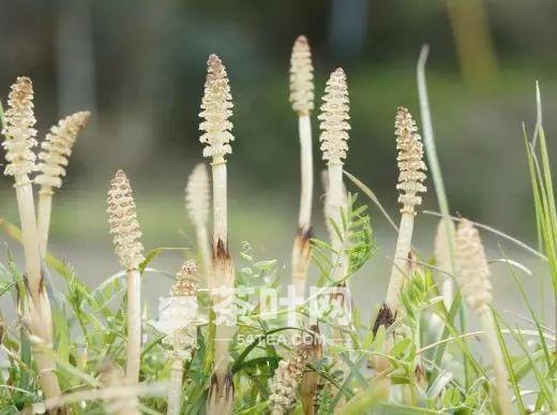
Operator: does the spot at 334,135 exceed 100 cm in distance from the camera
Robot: no
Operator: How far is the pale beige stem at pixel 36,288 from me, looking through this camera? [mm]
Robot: 592 mm
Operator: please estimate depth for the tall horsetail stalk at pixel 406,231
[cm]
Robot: 60.5 cm
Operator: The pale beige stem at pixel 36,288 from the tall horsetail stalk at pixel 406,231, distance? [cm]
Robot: 14.3 cm
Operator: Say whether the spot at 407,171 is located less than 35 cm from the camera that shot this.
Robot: no
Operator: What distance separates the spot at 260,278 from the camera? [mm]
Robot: 661 mm
